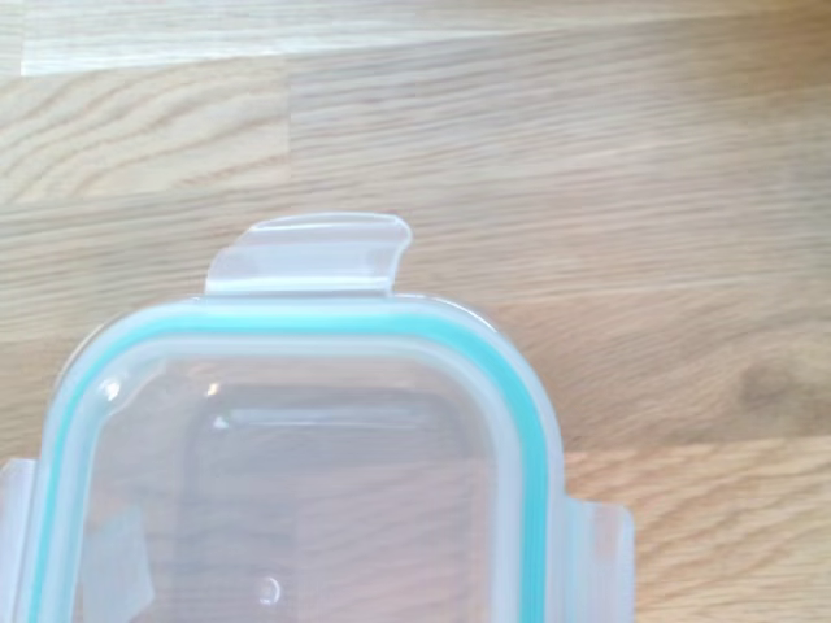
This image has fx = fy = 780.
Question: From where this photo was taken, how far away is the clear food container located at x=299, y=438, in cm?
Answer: 25.3 cm

